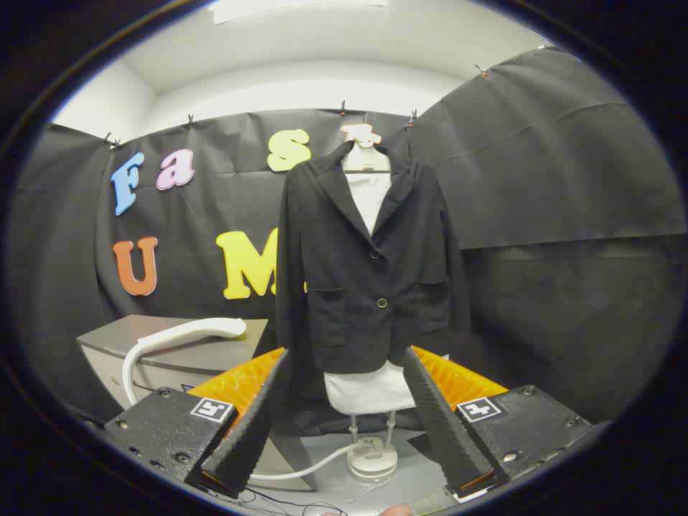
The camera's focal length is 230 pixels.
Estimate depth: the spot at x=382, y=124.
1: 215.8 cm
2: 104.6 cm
2
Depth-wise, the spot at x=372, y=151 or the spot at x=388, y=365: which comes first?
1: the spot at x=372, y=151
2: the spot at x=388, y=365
2
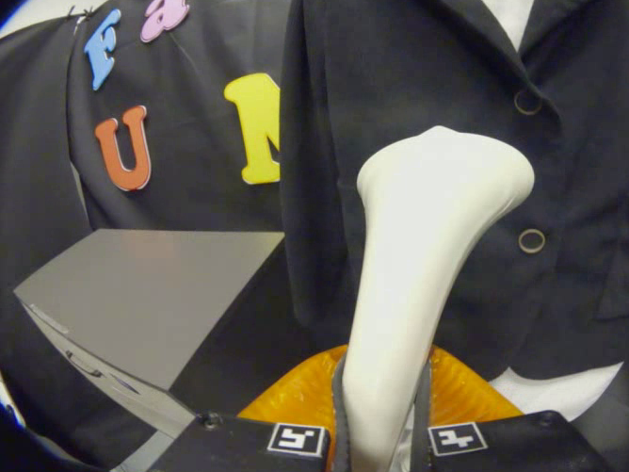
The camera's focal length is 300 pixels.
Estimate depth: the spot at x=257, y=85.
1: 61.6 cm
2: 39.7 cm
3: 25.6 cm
1
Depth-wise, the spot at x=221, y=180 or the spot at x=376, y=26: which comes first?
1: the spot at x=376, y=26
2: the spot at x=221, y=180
1
